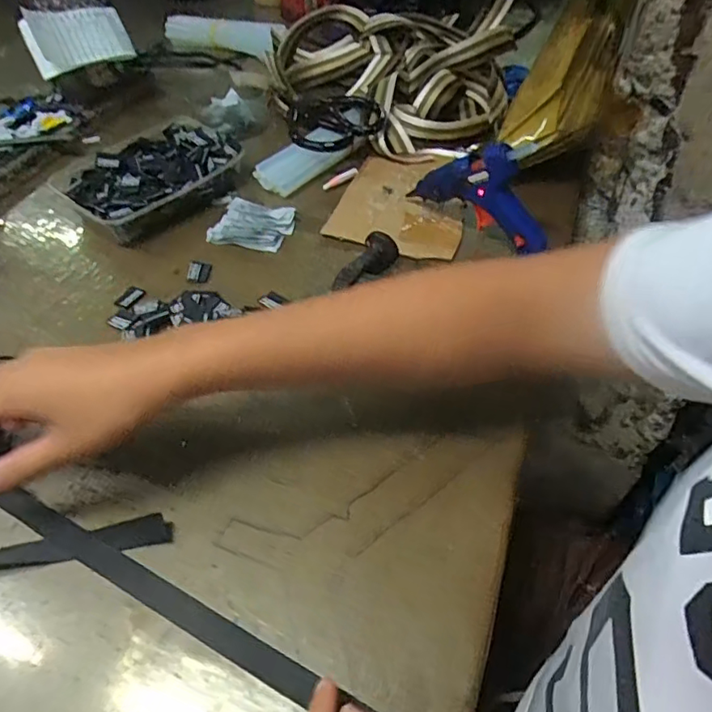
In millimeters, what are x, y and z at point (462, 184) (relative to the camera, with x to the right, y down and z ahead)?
(94, -151, 488)

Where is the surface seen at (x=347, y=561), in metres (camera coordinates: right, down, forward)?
(-0.005, 0.124, 0.338)

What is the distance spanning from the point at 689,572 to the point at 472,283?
0.166 metres

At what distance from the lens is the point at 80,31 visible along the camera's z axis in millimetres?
629

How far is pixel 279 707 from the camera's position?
29.0 centimetres

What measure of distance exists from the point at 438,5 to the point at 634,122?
2.074ft

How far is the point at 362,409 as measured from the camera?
0.401m

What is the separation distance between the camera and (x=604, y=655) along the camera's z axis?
0.224 m

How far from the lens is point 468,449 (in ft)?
1.248

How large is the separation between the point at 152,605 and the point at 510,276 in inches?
10.88

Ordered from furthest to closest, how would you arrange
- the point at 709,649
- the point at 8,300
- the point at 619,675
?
the point at 8,300
the point at 619,675
the point at 709,649

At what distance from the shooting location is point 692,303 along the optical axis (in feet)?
0.764

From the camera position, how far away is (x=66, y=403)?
29.5cm

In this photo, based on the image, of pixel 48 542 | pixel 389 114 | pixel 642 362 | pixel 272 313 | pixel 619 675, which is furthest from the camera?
pixel 389 114

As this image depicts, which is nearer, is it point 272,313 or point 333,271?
point 272,313

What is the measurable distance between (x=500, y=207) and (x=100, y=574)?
0.410 meters

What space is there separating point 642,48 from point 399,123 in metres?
0.245

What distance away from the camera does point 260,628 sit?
31.4 cm

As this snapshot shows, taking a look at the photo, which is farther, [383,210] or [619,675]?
[383,210]

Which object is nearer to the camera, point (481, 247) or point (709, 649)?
point (709, 649)

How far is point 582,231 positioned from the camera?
0.630m

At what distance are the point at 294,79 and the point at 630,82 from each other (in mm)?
437

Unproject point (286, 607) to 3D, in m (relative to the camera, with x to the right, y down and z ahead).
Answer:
(-0.040, 0.143, 0.320)
